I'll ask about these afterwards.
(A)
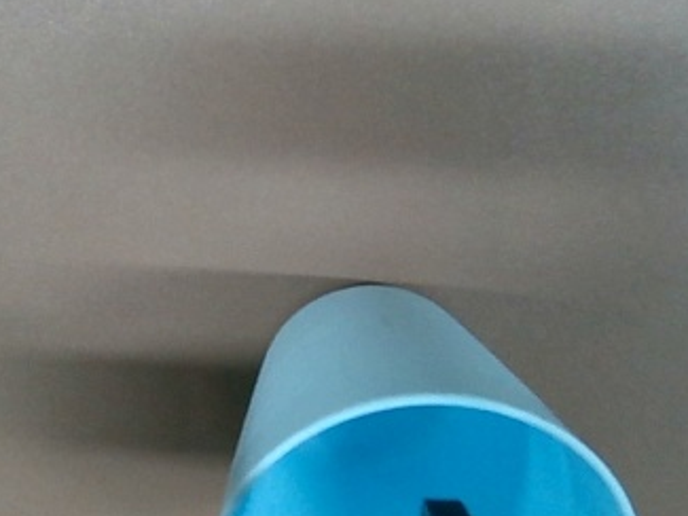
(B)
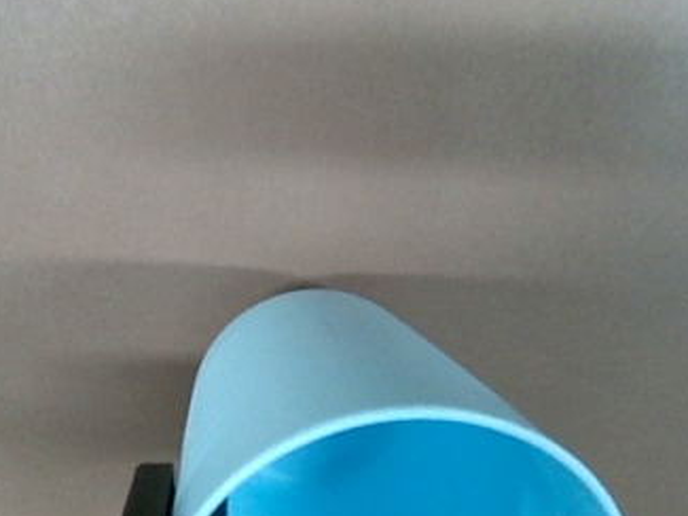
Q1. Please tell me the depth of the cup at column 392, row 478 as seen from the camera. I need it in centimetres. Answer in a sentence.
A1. The depth is 21.1 centimeters.

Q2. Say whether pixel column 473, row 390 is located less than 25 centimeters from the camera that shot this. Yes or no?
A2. Yes

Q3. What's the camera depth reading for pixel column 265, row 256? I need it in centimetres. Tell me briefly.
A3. 21.1 centimeters from the camera.

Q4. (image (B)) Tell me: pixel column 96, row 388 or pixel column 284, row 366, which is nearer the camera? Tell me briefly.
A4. Going with pixel column 284, row 366.

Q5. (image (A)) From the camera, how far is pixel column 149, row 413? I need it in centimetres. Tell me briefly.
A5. About 22.5 centimeters.

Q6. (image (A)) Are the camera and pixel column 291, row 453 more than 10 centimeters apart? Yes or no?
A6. Yes

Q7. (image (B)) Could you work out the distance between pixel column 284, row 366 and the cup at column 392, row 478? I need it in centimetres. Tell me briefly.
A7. Close to 6.9 centimeters.

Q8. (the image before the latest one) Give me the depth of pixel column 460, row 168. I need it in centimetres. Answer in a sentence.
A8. It's roughly 21.2 centimeters from the lens.

